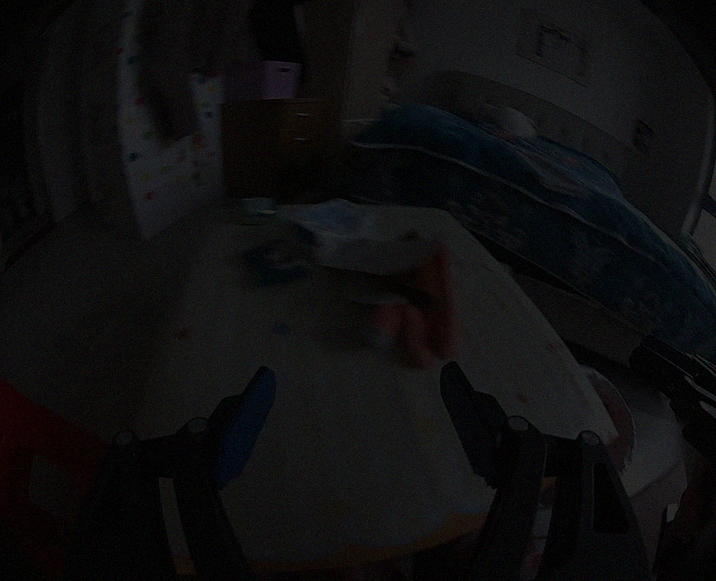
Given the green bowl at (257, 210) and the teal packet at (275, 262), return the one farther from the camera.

green bowl

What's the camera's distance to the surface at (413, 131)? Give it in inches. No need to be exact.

19

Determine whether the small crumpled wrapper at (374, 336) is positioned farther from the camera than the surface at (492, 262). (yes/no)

No

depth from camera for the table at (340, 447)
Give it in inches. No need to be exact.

7

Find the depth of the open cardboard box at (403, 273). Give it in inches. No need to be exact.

9

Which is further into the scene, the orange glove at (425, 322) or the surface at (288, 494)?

orange glove at (425, 322)

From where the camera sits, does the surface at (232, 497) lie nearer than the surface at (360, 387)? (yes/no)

Yes

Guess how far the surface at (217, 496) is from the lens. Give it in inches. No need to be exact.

2

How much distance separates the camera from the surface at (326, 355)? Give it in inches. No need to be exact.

9

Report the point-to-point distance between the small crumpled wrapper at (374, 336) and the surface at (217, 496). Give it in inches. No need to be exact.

7

